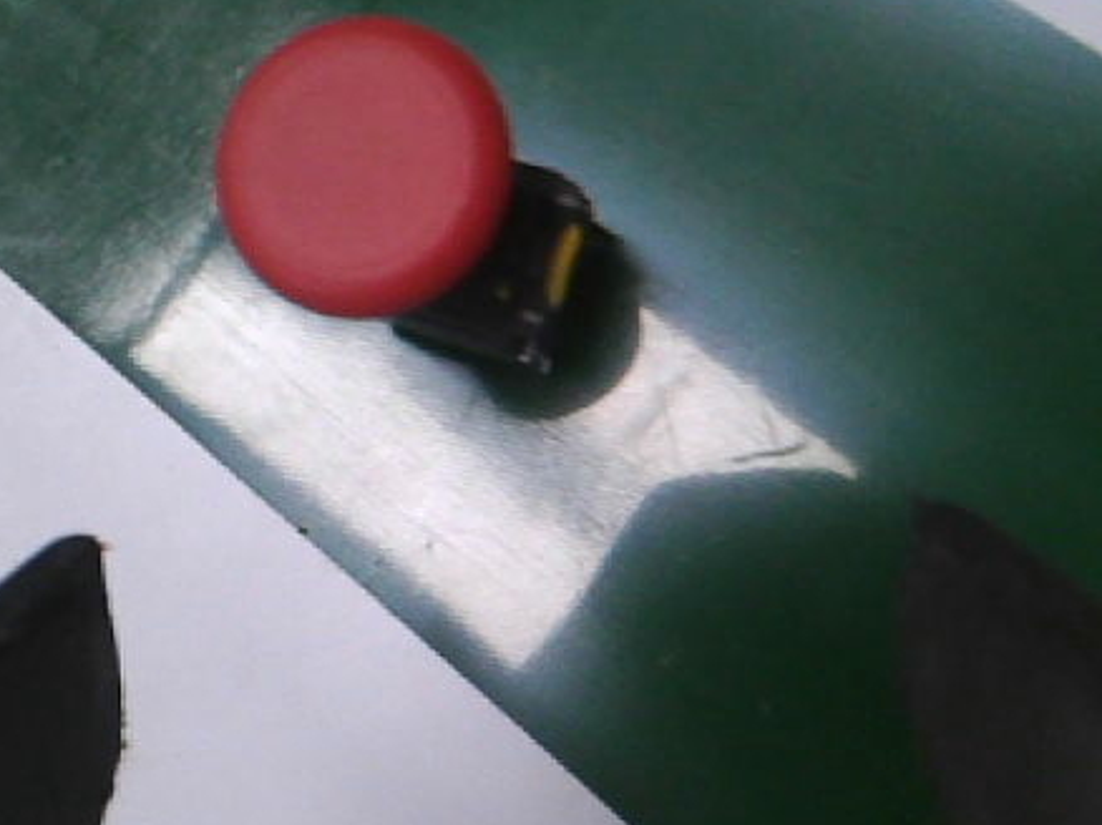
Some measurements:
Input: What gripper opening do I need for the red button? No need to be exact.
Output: 29 mm.
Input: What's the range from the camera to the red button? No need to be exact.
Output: 116 mm.
